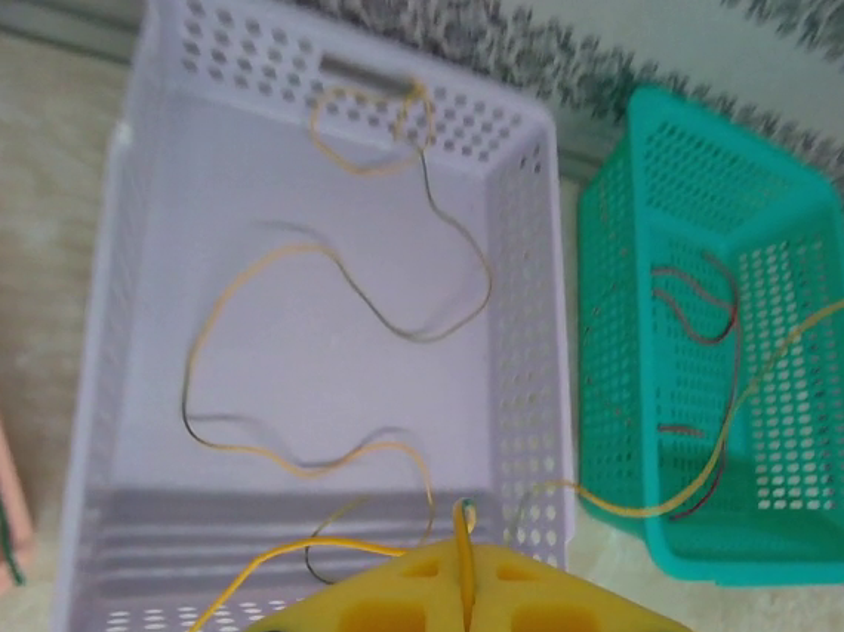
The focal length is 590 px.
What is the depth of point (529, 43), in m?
0.418
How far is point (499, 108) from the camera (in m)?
0.399
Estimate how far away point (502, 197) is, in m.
0.442
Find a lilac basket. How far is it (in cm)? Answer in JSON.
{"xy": [104, 444], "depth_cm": 27.6}
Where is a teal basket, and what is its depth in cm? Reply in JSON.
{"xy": [828, 546], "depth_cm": 45.7}
